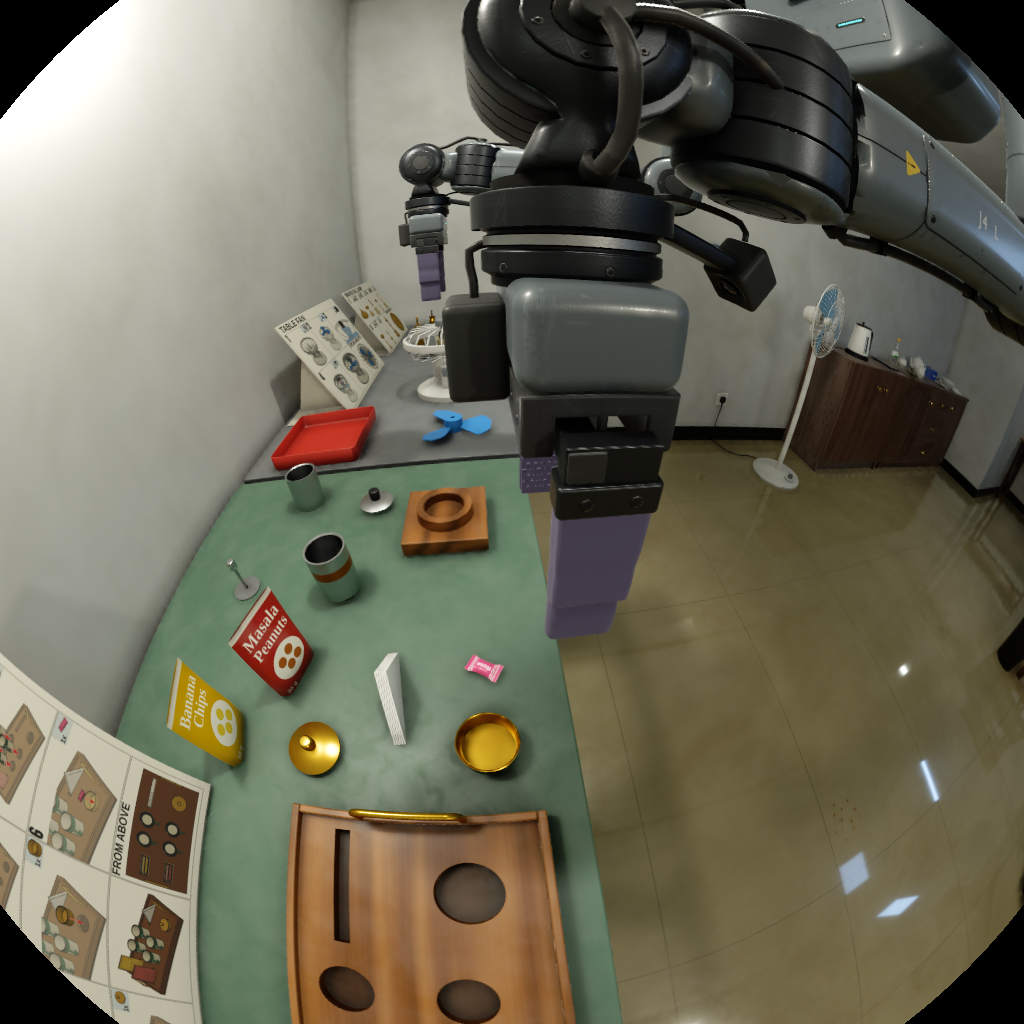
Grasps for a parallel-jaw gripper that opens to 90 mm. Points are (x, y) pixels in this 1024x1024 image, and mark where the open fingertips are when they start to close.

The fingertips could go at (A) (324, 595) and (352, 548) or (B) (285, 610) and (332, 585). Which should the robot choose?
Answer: A

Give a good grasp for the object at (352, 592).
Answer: [[312, 586], [358, 561]]

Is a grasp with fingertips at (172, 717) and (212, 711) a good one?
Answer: Yes

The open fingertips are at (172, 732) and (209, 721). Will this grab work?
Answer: Yes

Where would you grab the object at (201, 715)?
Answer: [[190, 746], [196, 668]]

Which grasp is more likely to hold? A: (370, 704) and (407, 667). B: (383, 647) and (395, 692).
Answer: A

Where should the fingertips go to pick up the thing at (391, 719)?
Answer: [[373, 688], [406, 684]]

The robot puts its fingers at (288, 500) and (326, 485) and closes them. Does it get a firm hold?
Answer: Yes

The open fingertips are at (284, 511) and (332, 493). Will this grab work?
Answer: No

